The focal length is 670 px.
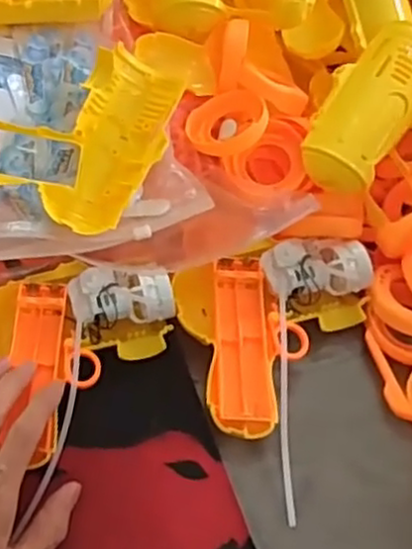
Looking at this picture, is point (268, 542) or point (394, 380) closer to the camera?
point (268, 542)

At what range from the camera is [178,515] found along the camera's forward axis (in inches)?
16.94

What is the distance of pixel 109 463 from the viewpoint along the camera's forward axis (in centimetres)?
44.1

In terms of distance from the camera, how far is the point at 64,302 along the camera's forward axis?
1.516 ft

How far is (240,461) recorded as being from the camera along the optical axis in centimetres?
45.1

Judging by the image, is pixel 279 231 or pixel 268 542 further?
pixel 279 231

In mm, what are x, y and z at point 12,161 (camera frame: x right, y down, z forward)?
(-137, -80, 457)

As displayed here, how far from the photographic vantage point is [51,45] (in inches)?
18.93

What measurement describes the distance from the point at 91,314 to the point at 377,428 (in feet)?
0.655

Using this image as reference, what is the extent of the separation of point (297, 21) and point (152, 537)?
0.361m

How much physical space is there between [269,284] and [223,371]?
0.069 meters

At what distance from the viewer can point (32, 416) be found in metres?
0.405

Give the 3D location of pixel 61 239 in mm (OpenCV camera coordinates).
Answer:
(-99, -24, 452)

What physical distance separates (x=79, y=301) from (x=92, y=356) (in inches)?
1.53

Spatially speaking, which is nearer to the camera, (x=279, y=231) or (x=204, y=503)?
(x=204, y=503)

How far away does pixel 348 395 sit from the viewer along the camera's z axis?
1.597 feet

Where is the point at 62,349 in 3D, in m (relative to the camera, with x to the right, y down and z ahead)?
(-0.096, 0.049, 0.449)

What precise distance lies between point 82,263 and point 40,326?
5.3cm

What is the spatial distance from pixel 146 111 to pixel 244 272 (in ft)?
0.438

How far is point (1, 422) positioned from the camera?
39.8cm

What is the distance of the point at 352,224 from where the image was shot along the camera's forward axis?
49.7 centimetres
